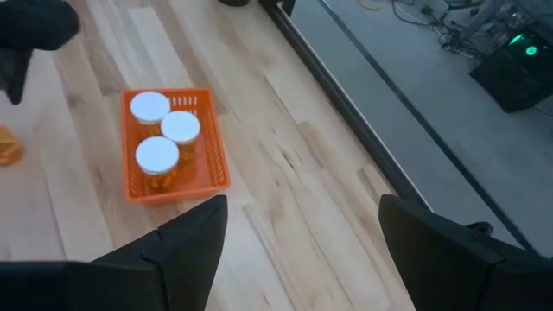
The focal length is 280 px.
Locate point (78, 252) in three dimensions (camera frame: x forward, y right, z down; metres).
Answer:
(0.304, -0.218, 0.105)

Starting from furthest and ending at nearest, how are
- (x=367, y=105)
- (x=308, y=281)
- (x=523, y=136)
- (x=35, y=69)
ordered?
(x=523, y=136) > (x=367, y=105) > (x=35, y=69) > (x=308, y=281)

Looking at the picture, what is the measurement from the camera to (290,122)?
1.562ft

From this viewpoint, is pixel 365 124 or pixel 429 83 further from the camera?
pixel 429 83

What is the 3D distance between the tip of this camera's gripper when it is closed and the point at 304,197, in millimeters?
309

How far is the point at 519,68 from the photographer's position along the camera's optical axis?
2.198 m

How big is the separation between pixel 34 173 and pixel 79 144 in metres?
0.057

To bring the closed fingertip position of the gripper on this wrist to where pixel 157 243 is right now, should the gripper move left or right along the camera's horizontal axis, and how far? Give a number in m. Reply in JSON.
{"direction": "left", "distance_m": 0.039}

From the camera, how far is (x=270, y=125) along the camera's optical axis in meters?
0.461

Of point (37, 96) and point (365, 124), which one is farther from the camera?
point (365, 124)

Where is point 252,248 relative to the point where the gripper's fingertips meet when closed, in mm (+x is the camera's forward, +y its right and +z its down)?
(249, -42, 98)

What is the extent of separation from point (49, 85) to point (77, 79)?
34 millimetres

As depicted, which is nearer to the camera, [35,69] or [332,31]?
[35,69]

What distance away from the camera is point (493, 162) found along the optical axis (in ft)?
6.354

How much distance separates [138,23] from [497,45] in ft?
10.269

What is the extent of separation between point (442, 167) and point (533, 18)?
1.587 m

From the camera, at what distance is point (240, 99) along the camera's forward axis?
18.54 inches

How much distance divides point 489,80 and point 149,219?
292.6 centimetres

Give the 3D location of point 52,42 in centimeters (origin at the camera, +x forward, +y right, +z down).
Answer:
(22.9, -18.6, -9.5)

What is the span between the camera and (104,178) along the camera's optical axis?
34.9 centimetres

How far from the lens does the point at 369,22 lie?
7.908 feet

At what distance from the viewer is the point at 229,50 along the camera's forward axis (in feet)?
1.704

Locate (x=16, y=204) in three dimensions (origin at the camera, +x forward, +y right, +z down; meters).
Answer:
(0.310, -0.291, 0.053)

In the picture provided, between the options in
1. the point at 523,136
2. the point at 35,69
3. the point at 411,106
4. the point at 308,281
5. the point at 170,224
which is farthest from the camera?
the point at 523,136

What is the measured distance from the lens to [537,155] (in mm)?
2108

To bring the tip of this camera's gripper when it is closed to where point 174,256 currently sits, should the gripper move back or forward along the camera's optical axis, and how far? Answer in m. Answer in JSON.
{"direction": "back", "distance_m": 0.045}

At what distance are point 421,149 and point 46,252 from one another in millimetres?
1913
